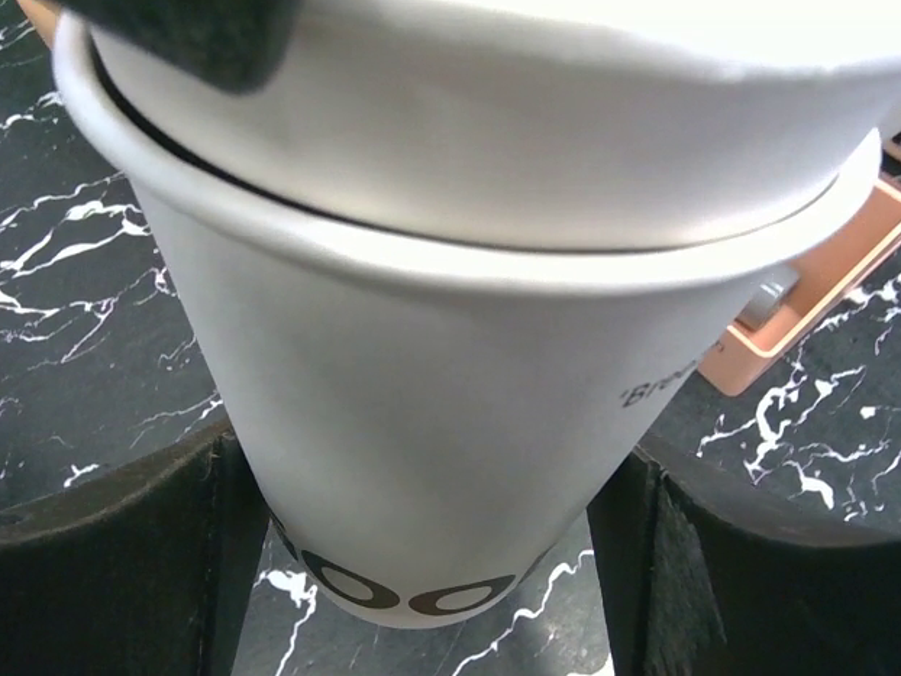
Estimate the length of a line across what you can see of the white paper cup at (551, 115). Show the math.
True size ≈ 6.0 cm
Opposite edges: (144, 115), (882, 115)
Size in pixels = 882 − 144 = 738 px
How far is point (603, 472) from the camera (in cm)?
9.4
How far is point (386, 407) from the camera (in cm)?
6.8
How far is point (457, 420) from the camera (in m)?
0.068
